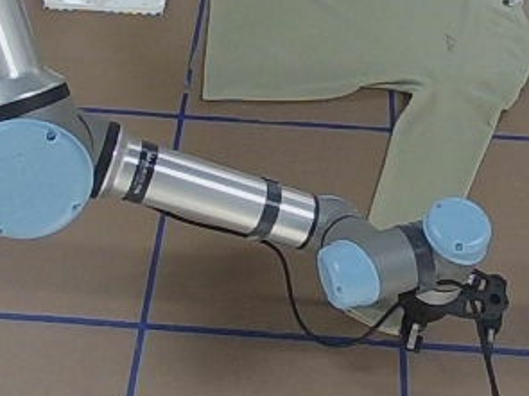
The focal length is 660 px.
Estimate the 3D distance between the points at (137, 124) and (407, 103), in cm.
51.3
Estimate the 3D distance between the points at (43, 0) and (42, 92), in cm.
89.6
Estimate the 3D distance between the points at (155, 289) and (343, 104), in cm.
49.4
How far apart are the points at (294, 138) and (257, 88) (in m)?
0.136
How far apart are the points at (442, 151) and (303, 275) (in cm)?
35.5
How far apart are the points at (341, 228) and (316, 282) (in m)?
0.283
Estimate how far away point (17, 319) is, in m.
1.025
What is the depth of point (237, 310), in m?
1.033
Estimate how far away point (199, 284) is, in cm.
105.8
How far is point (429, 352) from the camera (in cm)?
100.0
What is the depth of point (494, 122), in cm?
123.9
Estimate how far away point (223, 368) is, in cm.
98.5
